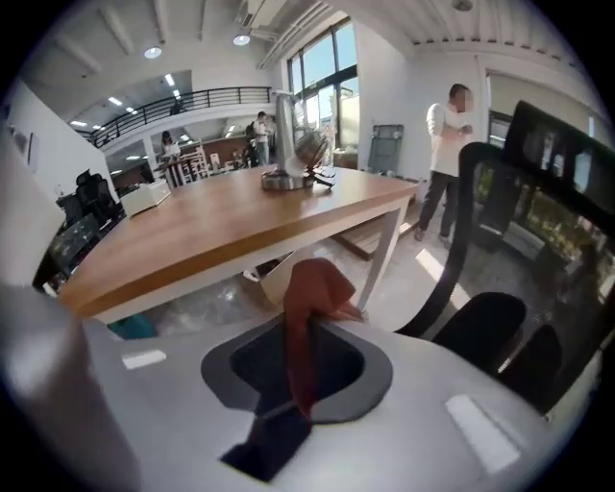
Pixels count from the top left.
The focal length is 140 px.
which nearer the spot at 195,305 vs the spot at 378,163	The spot at 195,305
which nearer the spot at 355,138 vs the spot at 420,292	The spot at 420,292
which nearer the spot at 356,274 vs the spot at 368,165	The spot at 356,274
est. distance the spot at 368,165 to the spot at 355,138	1084 mm
estimated depth of the spot at 263,205	294 mm
